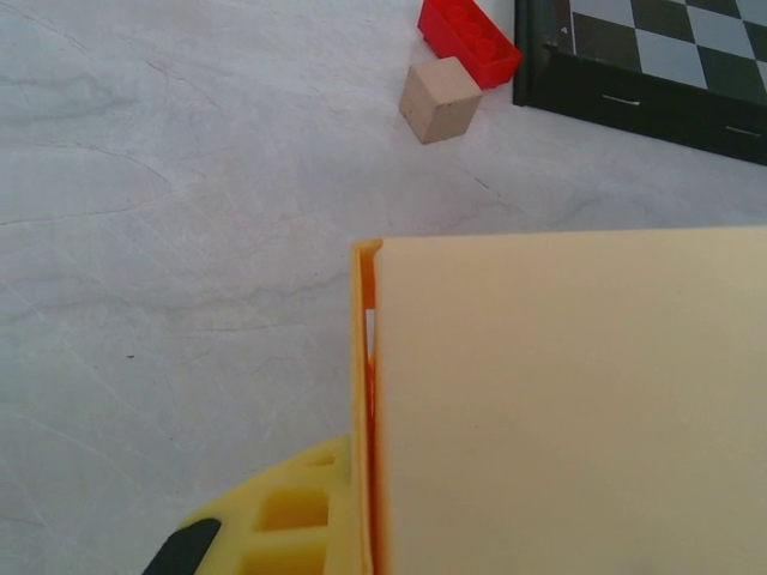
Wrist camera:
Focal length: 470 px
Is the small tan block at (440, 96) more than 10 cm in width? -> No
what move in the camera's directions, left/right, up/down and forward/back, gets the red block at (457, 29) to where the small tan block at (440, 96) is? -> Left by 1.6 cm, then down by 5.8 cm, then back by 4.2 cm
